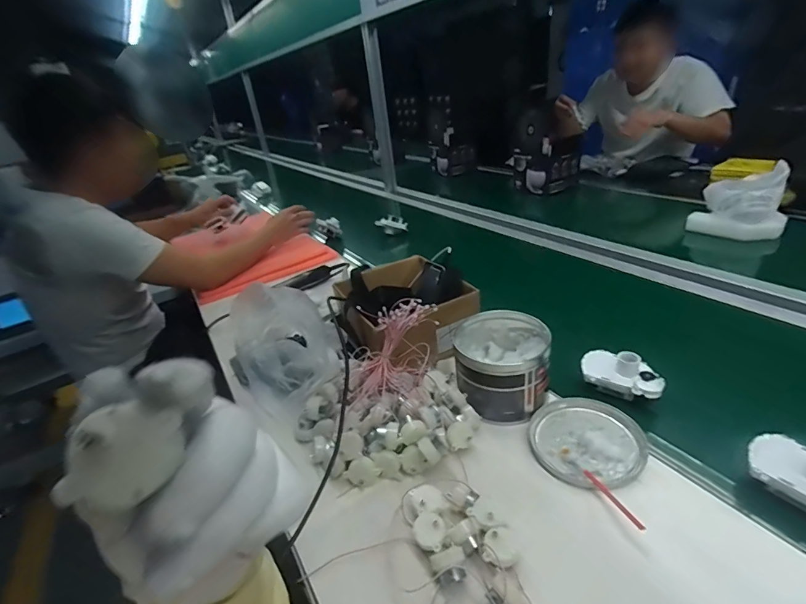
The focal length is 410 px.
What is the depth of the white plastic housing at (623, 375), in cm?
56.5
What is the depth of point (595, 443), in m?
0.50
